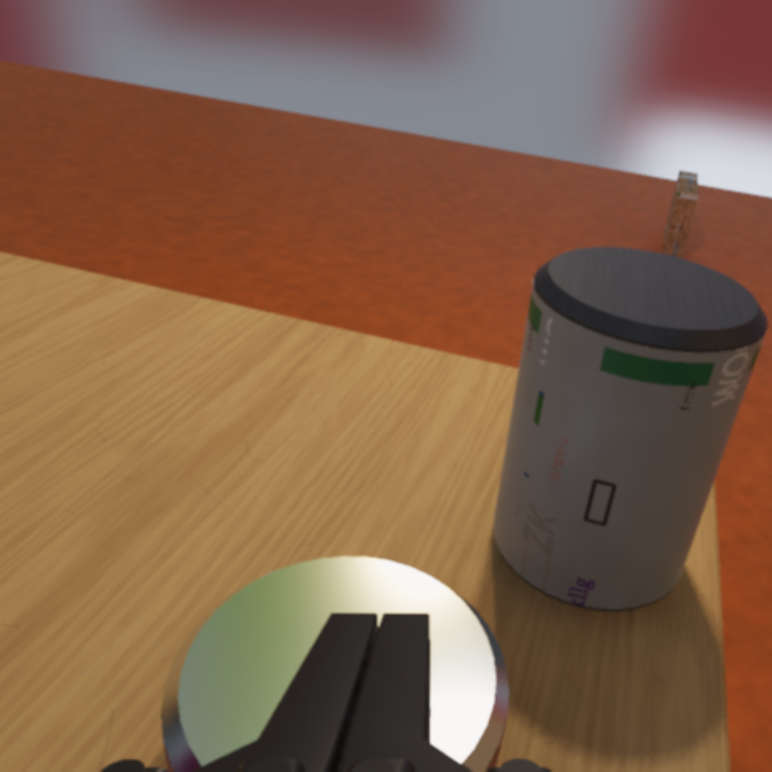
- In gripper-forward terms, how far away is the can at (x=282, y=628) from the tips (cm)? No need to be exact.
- 7 cm.
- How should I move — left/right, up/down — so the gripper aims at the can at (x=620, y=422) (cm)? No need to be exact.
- 6 cm to the right, 2 cm up.
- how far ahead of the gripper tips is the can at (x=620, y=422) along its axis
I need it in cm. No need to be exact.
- 10 cm.
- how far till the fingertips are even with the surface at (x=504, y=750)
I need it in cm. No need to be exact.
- 8 cm.
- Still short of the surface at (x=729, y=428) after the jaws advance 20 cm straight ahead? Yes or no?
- No.
